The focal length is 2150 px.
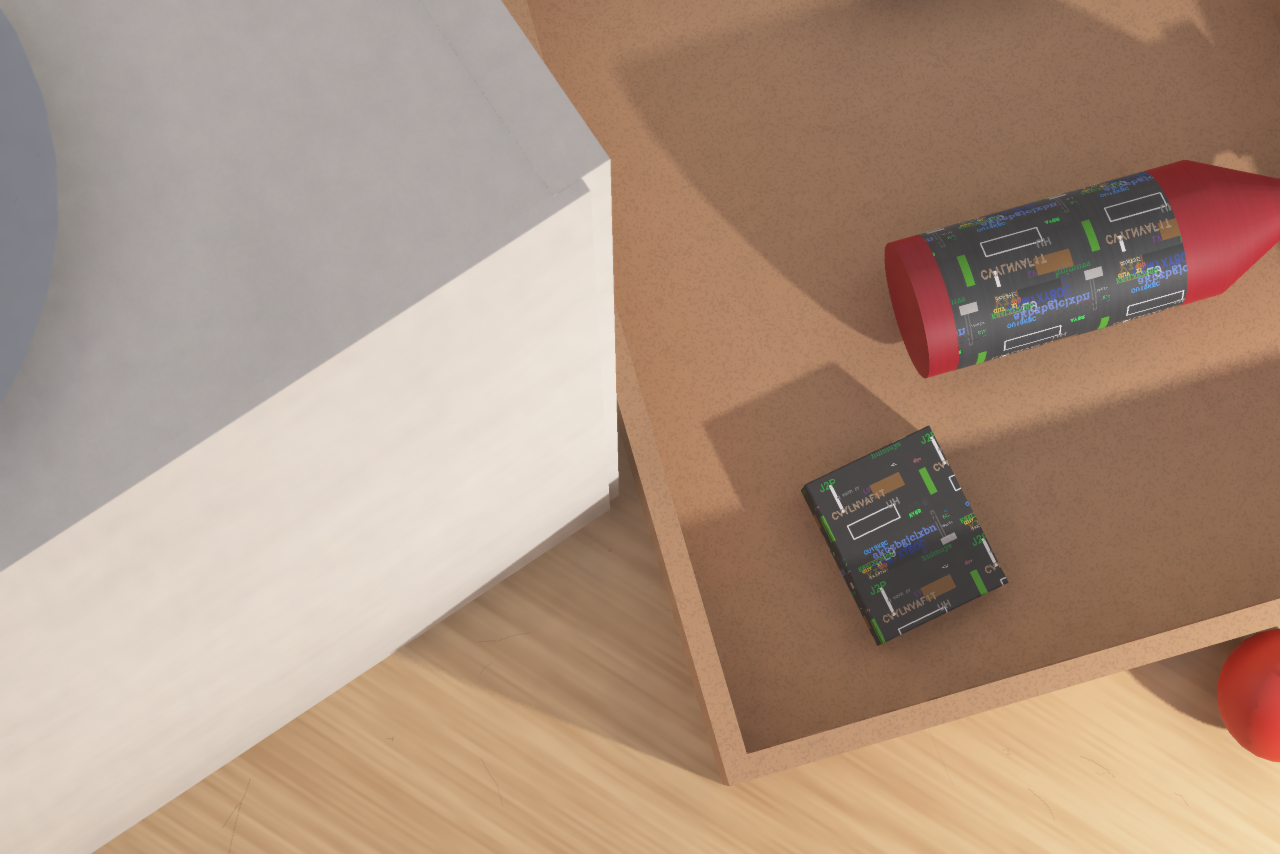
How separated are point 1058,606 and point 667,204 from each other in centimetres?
28.4

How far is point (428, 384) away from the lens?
1.825 feet

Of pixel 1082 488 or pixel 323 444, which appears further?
pixel 1082 488

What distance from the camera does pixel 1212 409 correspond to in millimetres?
1089

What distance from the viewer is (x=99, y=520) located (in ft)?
1.560

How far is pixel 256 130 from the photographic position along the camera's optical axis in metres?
0.479

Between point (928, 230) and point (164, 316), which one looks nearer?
point (164, 316)

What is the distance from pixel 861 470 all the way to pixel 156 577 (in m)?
0.545

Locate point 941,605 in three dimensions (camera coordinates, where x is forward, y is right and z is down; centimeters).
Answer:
(104.7, 14.7, 8.7)

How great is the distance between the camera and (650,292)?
109.7cm

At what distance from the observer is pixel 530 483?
0.830 meters

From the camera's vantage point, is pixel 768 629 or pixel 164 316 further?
pixel 768 629

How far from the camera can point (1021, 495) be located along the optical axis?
1.082 m

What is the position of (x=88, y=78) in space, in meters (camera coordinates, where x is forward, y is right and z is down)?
(0.481, -0.123, -0.078)

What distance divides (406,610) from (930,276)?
297 mm

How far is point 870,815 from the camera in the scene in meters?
1.060

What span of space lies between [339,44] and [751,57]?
65.5cm
